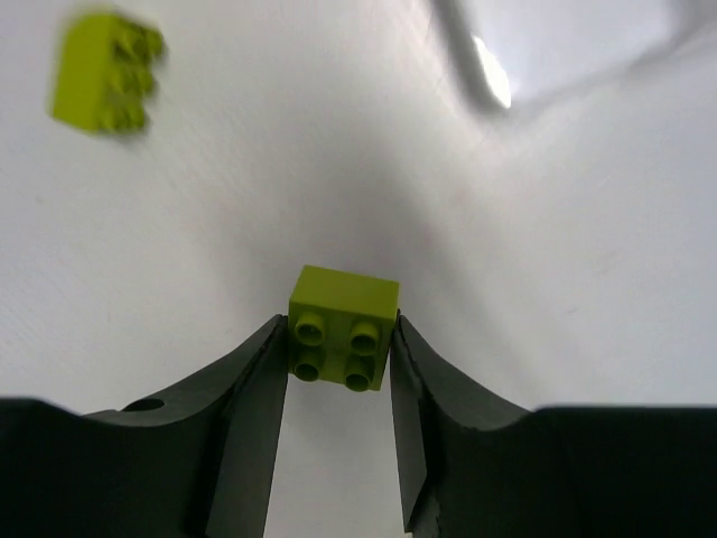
Could you check which is nearer to the camera, the point at (x=585, y=325) or the point at (x=459, y=464)? Reply in plain English.
=> The point at (x=459, y=464), I think.
Could you check which is nearer to the camera, the point at (x=325, y=420) or the point at (x=441, y=73)? Reply in plain English.
=> The point at (x=441, y=73), I think.
Could you check which is nearer to the camera, the point at (x=5, y=350) or the point at (x=189, y=241)? Reply in plain English.
=> The point at (x=189, y=241), I think.
